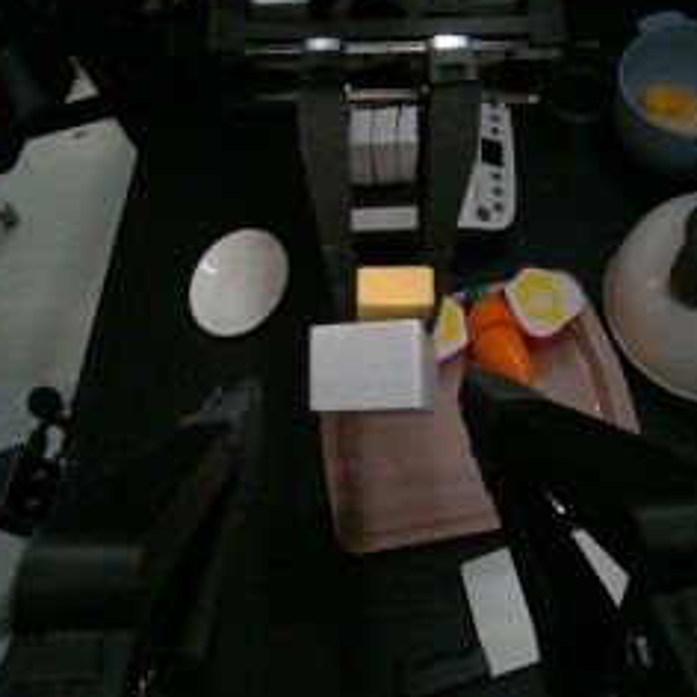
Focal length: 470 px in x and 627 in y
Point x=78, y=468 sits 41.3 cm from the camera.
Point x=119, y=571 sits 7.0 cm from the camera.
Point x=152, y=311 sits 48.9 cm from the camera.
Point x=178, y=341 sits 46.4 cm from the camera.
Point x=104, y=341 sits 47.7 cm from the camera.
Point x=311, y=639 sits 32.4 cm from the camera.
